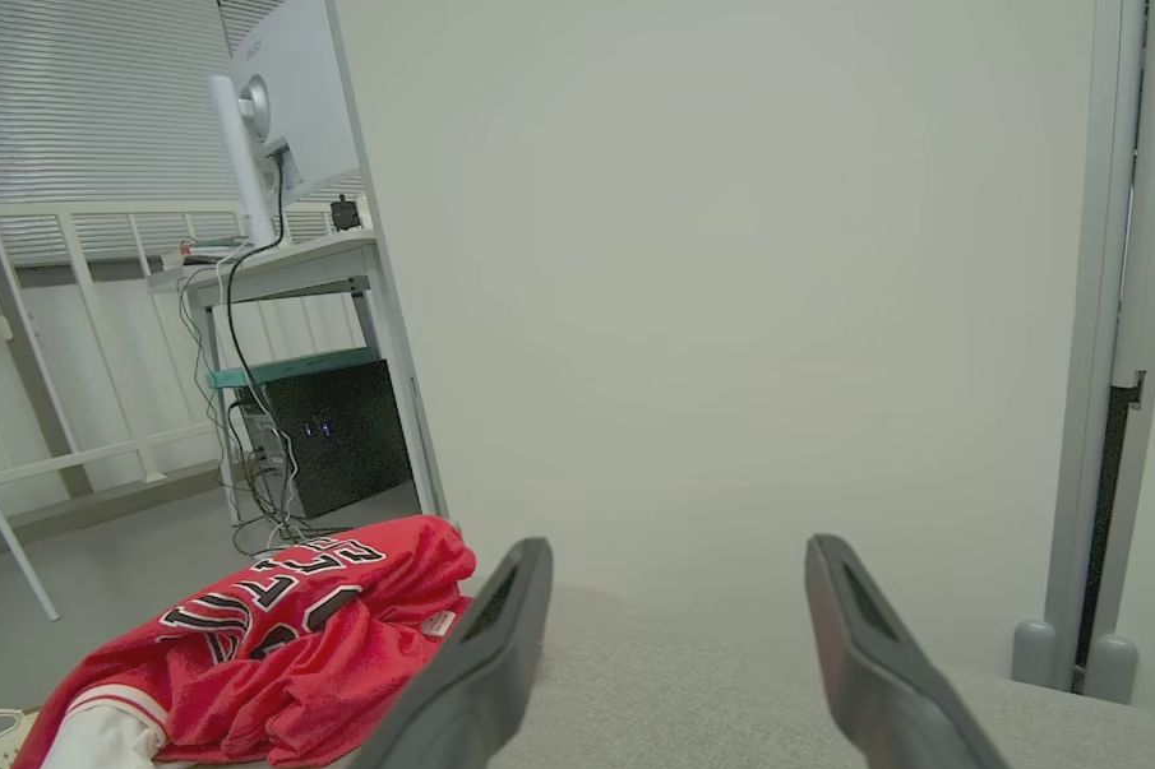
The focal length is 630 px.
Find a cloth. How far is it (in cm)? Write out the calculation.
Pixel: (262, 673)
Endpoints: (180, 602), (259, 759)
Size in pixels = √((259 - 180)² + (759 - 602)²) = 176 px
Physical size ≈ 10.5 cm
Depth = focal length × physical size / size in pixels = 630 × 10.5 / 176 = 37.6 cm
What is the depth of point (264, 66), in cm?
120.4
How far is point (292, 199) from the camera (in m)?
1.33
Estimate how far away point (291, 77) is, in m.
1.16
